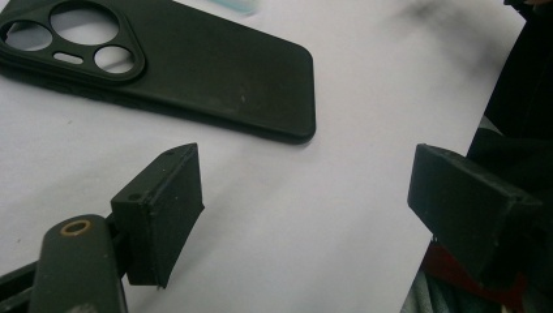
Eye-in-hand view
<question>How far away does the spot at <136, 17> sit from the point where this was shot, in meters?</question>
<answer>about 0.157 m</answer>
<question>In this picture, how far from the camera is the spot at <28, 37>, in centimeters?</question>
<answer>about 13.7 cm</answer>
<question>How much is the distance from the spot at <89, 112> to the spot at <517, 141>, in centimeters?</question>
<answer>about 34.4 cm</answer>
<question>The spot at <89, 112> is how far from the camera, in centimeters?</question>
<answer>about 13.6 cm</answer>
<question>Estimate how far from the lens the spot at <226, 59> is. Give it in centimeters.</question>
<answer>about 16.9 cm</answer>
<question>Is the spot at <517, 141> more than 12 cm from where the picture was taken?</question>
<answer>yes</answer>
